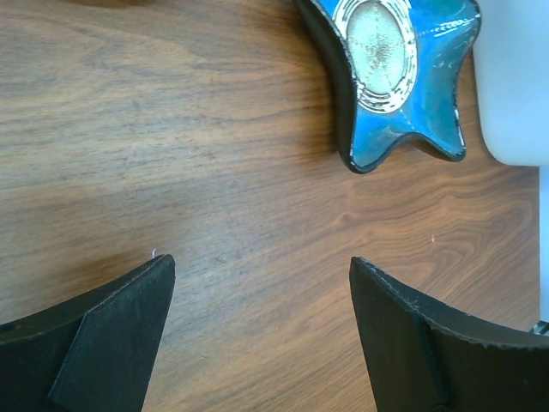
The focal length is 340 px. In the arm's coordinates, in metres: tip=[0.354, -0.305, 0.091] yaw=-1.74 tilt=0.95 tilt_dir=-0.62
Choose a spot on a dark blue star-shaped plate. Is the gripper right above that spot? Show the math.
Dark blue star-shaped plate: at (393, 53)
Where the gripper would land: (201, 244)
Offset right in the picture ≈ 0.166 m
Offset up in the picture ≈ 0.157 m
Picture right, in the arm's axes = (cos(yaw), sin(yaw)) = (cos(-1.74), sin(-1.74)) = (-0.168, -0.986)
Picture up, in the arm's axes = (-sin(yaw), cos(yaw)) = (0.986, -0.168)
Move = offset right × picture right + offset up × picture up = 0.166 × (-0.168, -0.986) + 0.157 × (0.986, -0.168) = (0.127, -0.190) m
Target = tip + move = (0.354, -0.305) + (0.127, -0.190) = (0.481, -0.495) m
Distance to move = √(0.127² + (-0.190)²) = 0.229 m
Lined up (within 0.02 m)? 0.229 ≥ 0.02, so no
